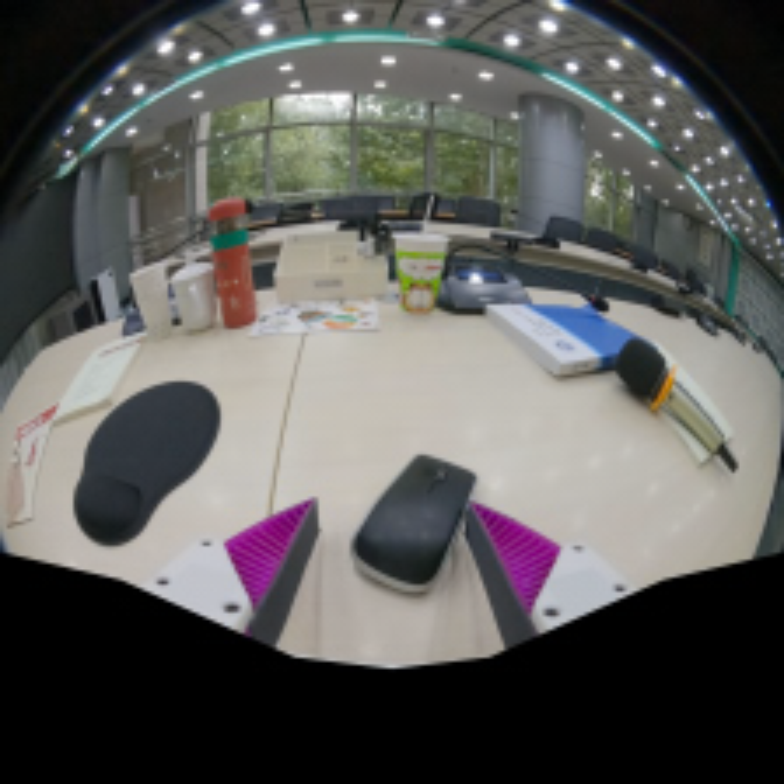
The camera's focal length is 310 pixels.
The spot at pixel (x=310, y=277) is 48mm above the work surface.
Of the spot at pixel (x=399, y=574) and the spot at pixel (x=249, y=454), the spot at pixel (x=399, y=574) is higher.
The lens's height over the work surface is 198mm.
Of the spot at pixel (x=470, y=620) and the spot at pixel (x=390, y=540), the spot at pixel (x=390, y=540) is higher.
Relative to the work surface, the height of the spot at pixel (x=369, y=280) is 35mm.
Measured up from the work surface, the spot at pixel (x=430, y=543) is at 32mm.
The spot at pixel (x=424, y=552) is 32mm above the work surface.
